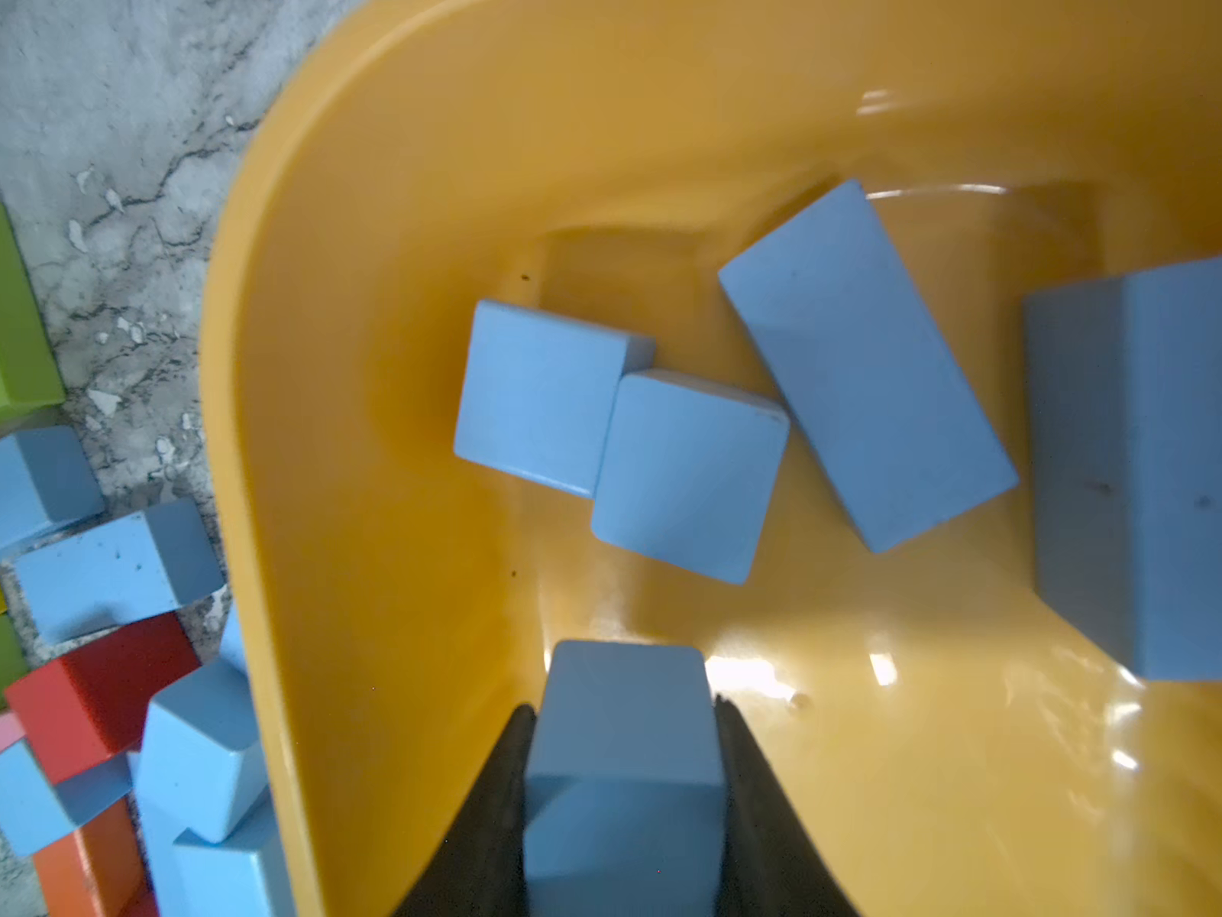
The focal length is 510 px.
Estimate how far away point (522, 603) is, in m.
0.13
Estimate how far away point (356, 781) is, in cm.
8.6
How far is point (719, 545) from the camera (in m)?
0.09
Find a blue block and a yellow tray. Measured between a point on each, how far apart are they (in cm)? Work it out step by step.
Blue block: pixel (624, 761), depth ~ 7.2 cm
Yellow tray: pixel (386, 238), depth ~ 8.0 cm
Gap in the image plane ~ 8.1 cm
Depth gap = 8.0 - 7.2 = 0.8 cm
Total distance = sqrt(gap in the image plane**2 + depth gap**2) = sqrt(8.1**2 + 0.8**2) = 8.1 cm
